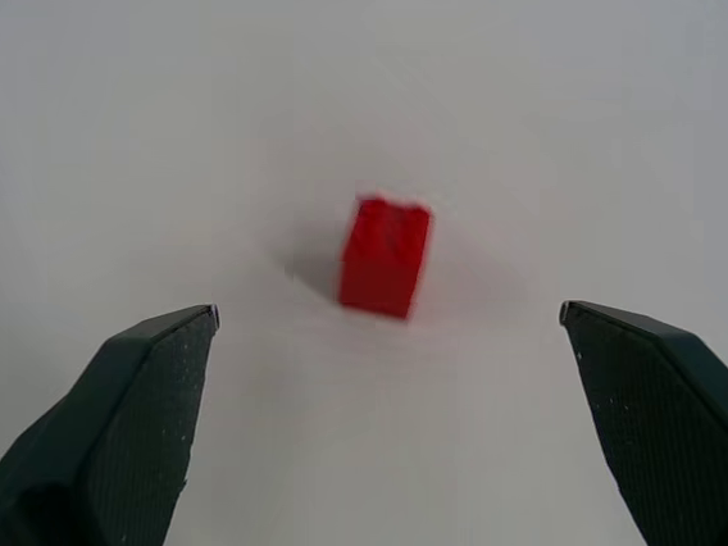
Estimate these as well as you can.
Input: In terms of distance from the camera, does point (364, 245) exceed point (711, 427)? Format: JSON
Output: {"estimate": true}
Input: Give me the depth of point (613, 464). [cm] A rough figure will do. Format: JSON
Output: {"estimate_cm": 8}
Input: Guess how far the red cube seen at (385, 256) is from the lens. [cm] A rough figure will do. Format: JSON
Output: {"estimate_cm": 18}
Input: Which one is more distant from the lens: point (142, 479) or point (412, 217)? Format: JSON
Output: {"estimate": "point (412, 217)"}
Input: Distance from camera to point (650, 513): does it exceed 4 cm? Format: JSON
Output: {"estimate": true}
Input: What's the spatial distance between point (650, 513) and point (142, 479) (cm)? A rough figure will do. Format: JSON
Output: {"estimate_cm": 7}
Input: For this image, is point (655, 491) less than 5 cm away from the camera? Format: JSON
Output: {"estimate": false}
